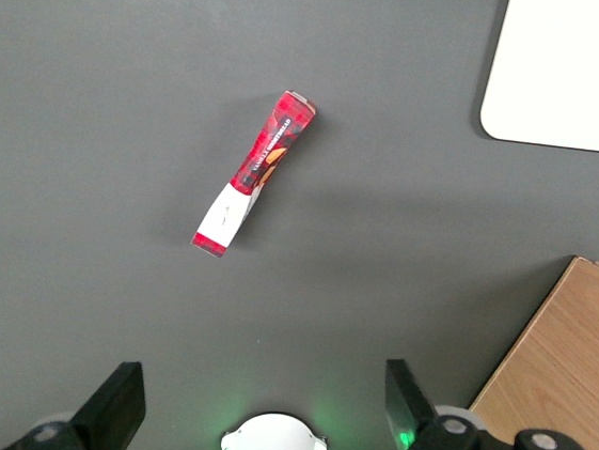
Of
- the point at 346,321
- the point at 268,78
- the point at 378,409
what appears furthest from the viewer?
the point at 378,409

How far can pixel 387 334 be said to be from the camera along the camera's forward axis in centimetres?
65.3

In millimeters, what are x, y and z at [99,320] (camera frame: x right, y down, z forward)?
(-311, 148, 635)

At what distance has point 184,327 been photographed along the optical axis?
0.639 m

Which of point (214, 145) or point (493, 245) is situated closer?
point (214, 145)

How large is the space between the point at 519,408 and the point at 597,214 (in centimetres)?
29.3

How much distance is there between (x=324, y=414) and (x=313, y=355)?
0.125 m

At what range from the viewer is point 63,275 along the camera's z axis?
60.8 cm

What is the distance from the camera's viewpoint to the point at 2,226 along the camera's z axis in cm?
57.9

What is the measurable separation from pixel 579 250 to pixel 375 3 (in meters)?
0.449

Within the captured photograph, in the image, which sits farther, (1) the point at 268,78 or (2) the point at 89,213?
(2) the point at 89,213

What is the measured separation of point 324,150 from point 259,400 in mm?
431

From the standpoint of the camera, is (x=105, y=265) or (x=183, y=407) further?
(x=183, y=407)

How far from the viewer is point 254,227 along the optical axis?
0.589m

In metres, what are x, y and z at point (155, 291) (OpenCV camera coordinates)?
(-0.218, 0.100, 0.620)

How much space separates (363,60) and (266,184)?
200mm

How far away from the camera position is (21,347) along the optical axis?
647 millimetres

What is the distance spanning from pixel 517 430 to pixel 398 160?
399 millimetres

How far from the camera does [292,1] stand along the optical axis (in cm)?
49.0

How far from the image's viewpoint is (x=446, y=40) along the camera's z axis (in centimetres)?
50.3

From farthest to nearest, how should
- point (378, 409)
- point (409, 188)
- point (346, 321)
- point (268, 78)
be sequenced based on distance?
point (378, 409) → point (346, 321) → point (409, 188) → point (268, 78)

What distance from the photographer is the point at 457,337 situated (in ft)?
2.146

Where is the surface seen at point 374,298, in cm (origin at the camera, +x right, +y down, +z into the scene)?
(11.4, 11.2, 63.1)
